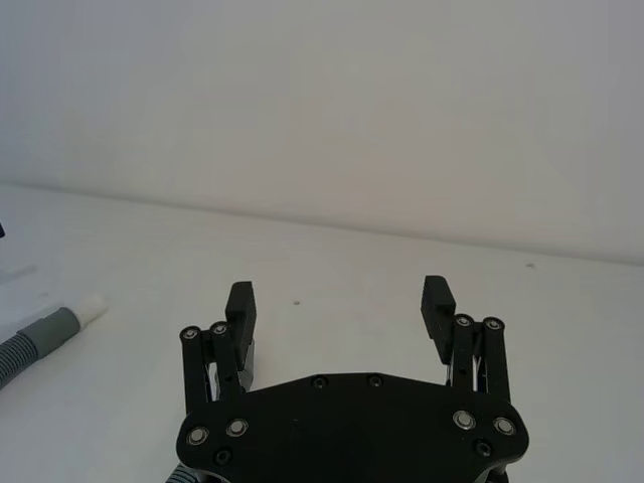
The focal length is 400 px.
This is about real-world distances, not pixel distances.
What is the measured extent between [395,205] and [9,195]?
54.9 cm

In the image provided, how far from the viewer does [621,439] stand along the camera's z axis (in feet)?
0.87

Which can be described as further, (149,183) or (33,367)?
(149,183)

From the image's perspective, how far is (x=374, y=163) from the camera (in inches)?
18.01

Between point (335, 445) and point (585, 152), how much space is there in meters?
0.41

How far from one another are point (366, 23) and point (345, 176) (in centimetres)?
16.5

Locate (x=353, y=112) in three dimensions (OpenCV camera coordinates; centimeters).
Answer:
(3.2, -14.1, 43.1)

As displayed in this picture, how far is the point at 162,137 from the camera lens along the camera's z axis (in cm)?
51.8

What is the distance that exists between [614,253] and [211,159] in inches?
19.34

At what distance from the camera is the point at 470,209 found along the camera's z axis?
1.493 ft

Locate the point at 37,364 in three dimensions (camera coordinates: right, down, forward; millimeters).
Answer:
(-230, 99, 314)

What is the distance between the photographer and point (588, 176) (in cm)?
40.2

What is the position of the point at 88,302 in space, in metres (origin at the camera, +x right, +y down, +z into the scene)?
(-0.220, 0.057, 0.366)

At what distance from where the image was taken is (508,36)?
356mm

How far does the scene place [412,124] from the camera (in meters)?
0.42

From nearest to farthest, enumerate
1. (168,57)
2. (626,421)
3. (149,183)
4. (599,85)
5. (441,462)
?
(441,462) < (626,421) < (599,85) < (168,57) < (149,183)

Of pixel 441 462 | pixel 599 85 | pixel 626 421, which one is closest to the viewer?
pixel 441 462

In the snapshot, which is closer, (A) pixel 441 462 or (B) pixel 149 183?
(A) pixel 441 462

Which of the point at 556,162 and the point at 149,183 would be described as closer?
the point at 556,162

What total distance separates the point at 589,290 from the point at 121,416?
0.44 metres

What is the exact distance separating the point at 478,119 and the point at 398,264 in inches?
6.82

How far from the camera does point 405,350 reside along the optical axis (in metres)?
0.34

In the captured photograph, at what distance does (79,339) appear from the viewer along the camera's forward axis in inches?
13.26
